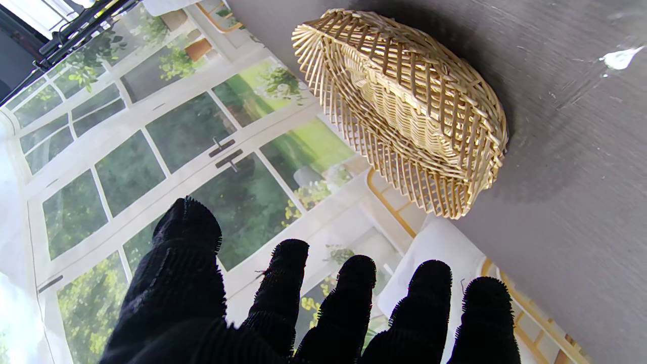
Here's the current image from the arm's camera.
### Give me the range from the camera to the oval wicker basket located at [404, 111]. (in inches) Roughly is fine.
14

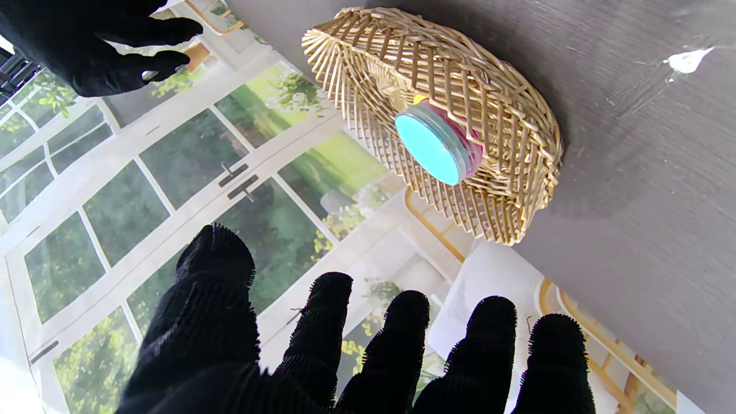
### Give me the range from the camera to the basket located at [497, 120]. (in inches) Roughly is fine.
9

